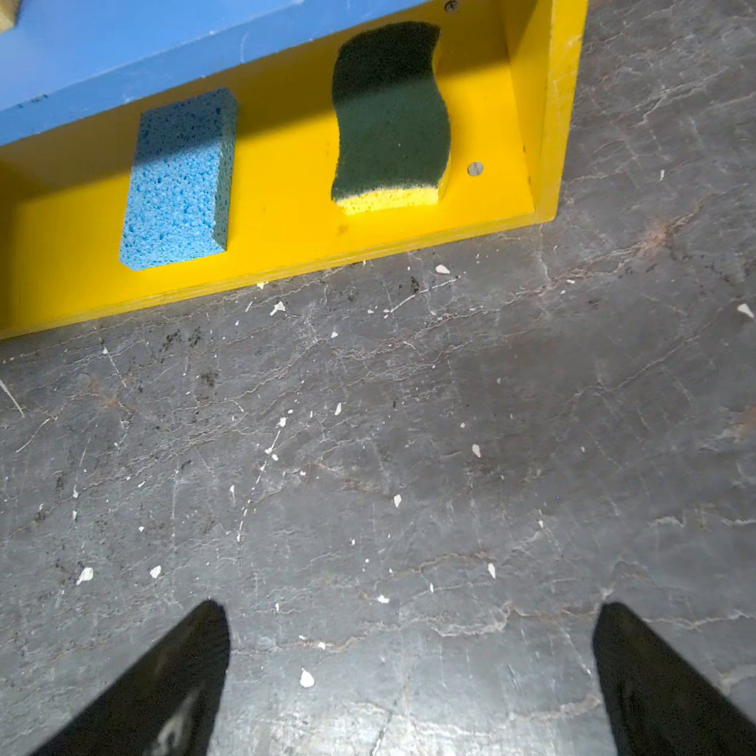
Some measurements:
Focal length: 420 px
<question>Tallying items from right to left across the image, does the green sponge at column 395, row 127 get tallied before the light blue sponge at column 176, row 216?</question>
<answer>yes</answer>
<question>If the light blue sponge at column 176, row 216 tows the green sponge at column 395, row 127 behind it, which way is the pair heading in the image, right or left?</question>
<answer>left</answer>
